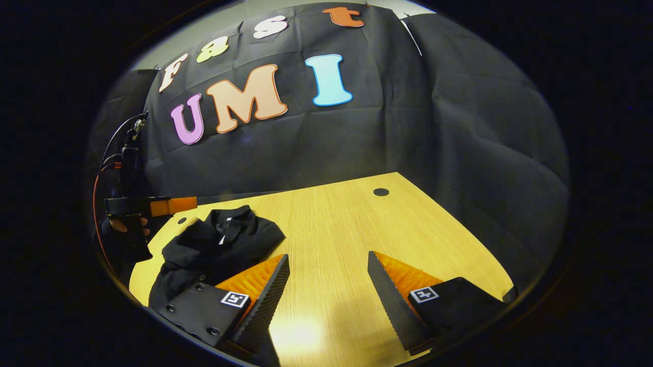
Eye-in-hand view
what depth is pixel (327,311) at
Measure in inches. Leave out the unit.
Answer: 8.4
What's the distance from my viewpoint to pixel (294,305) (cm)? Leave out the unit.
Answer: 23.3
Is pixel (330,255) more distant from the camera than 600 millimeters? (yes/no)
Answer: No.
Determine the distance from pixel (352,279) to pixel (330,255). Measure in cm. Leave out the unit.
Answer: 8.4
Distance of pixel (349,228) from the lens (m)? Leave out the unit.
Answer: 0.408
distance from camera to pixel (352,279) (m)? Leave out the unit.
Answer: 0.270
